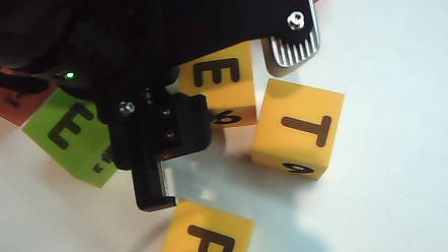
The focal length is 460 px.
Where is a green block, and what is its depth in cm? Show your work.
Location: (66, 127)
Edge pixels: (43, 103), (115, 168)
Span in the image = sqrt((115 - 43)^2 + (168 - 103)^2) = 97 px
Actual span: about 6.5 cm
Depth = focal length * actual span / span in the image = 460 * 6.5 / 97 = 30.8 cm
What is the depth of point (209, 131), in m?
0.236
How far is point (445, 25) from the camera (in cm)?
35.5
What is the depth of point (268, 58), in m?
0.207
